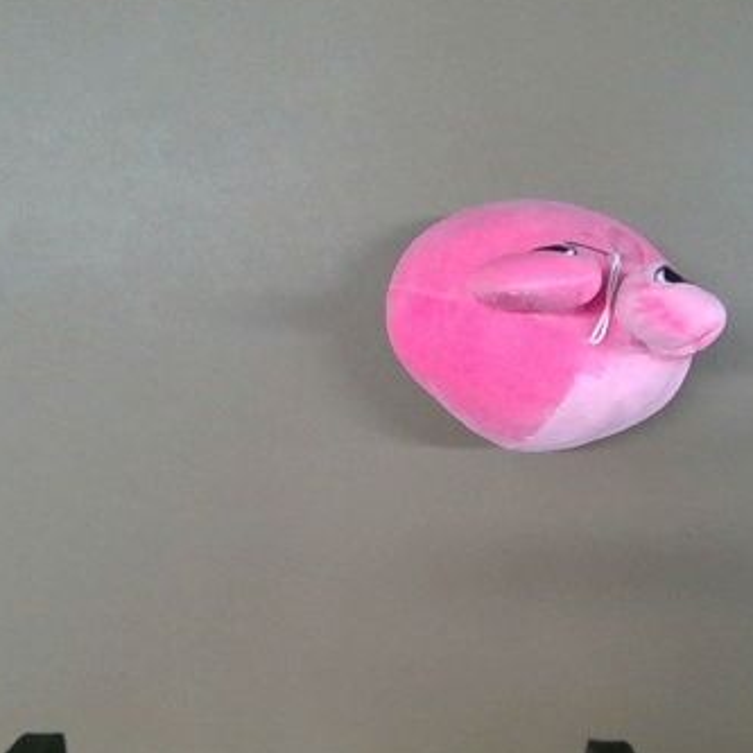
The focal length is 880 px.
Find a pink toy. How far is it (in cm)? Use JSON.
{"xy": [539, 317], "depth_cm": 45.6}
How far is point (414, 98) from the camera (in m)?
0.582
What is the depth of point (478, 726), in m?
0.660
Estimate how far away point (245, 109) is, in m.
0.589
